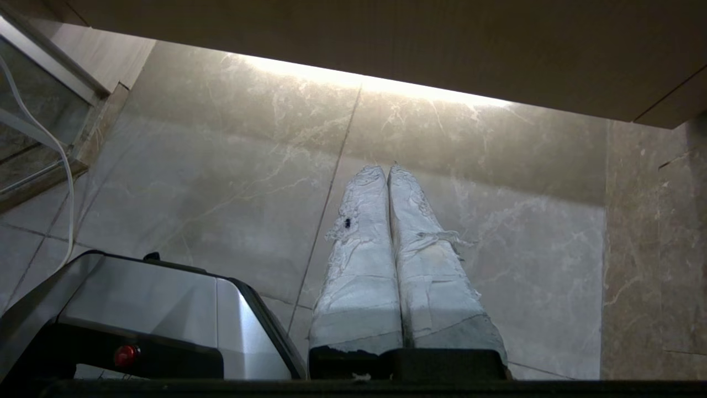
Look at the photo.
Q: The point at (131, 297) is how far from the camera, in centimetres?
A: 46.4 centimetres
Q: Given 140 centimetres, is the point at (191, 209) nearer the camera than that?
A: Yep
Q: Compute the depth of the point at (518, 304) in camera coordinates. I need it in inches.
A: 25.5 inches
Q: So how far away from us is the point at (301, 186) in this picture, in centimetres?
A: 74.9 centimetres
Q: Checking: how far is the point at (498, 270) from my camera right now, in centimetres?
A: 67.0 centimetres
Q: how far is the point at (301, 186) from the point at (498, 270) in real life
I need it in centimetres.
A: 42.2 centimetres
